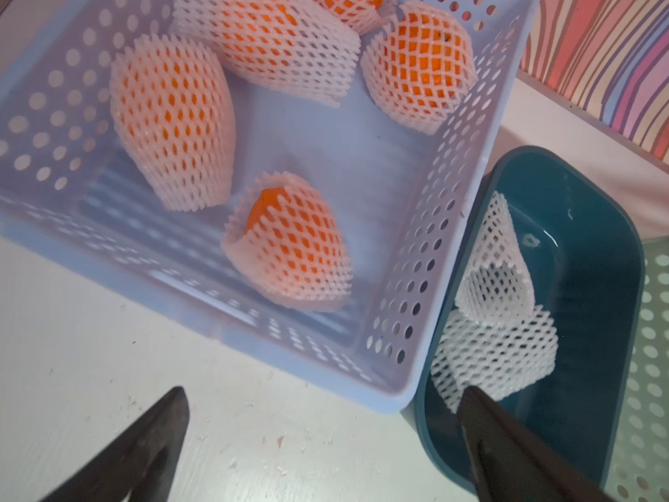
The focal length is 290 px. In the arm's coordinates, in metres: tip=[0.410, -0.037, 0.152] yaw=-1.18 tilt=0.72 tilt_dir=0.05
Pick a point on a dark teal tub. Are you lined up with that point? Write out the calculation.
Dark teal tub: at (604, 274)
Going straight down, the gripper lands at: (295, 368)
Error right in the picture ≈ 0.292 m
Error up in the picture ≈ 0.053 m
Picture right, in the arm's axes = (cos(yaw), sin(yaw)) = (cos(-1.18), sin(-1.18)) = (0.381, -0.925)
Picture up, in the arm's axes = (-sin(yaw), cos(yaw)) = (0.925, 0.381)
Move = error right × picture right + error up × picture up = 0.292 × (0.381, -0.925) + 0.053 × (0.925, 0.381) = (0.160, -0.250) m
Goal = tip + move = (0.410, -0.037) + (0.160, -0.250) = (0.570, -0.287) m
Length of the move = √(0.160² + (-0.250)²) = 0.297 m
Lined up (within 0.02 m)? 0.297 ≥ 0.02, so no
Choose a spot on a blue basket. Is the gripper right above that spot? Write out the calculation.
Blue basket: at (435, 264)
Going straight down, the gripper lands at: (295, 368)
Error right in the picture ≈ 0.092 m
Error up in the picture ≈ 0.053 m
Picture right, in the arm's axes = (cos(yaw), sin(yaw)) = (cos(-1.18), sin(-1.18)) = (0.381, -0.925)
Picture up, in the arm's axes = (-sin(yaw), cos(yaw)) = (0.925, 0.381)
Move = error right × picture right + error up × picture up = 0.092 × (0.381, -0.925) + 0.053 × (0.925, 0.381) = (0.084, -0.065) m
Goal = tip + move = (0.410, -0.037) + (0.084, -0.065) = (0.494, -0.102) m
Length of the move = √(0.084² + (-0.065)²) = 0.106 m
Lined up (within 0.02 m)? 0.106 ≥ 0.02, so no
